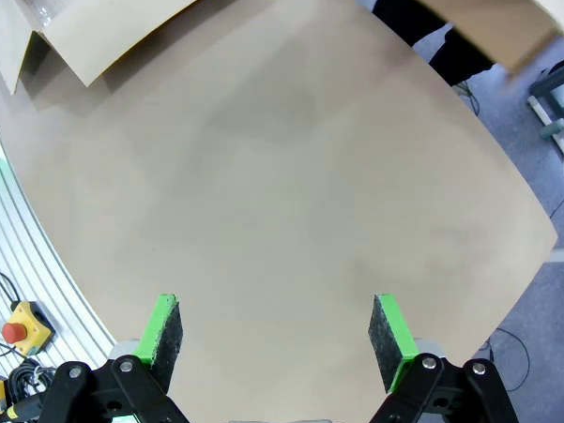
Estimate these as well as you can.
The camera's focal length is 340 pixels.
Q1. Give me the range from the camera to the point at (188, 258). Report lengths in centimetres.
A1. 41.0 centimetres

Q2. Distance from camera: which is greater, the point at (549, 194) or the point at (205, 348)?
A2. The point at (549, 194)

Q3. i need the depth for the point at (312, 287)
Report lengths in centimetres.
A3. 40.9 centimetres

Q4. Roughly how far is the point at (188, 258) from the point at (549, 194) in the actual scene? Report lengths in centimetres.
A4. 169.3 centimetres

